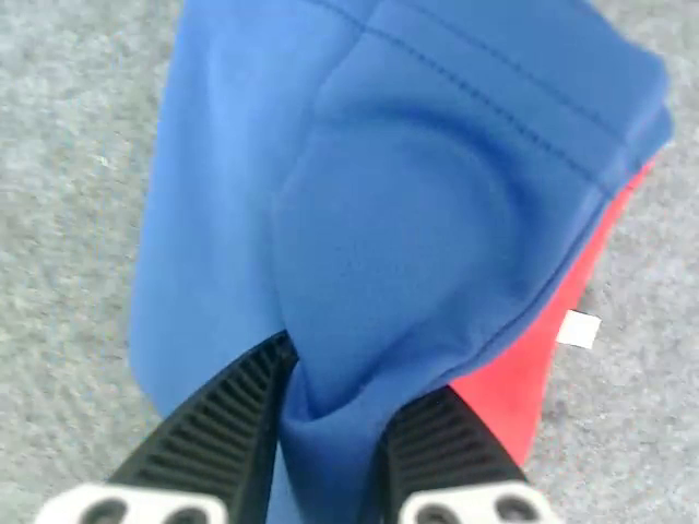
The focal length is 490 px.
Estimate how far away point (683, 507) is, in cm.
25.6
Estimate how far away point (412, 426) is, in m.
0.095
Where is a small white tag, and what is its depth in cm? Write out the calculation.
Location: (577, 328)
Opposite edges: (575, 345), (583, 313)
Apparent size = √((583 - 575)² + (345 - 313)²) = 33 px
True size ≈ 1.6 cm
Depth = focal length · true size / apparent size = 490 · 1.6 / 33 = 23.8 cm
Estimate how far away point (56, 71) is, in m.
0.183
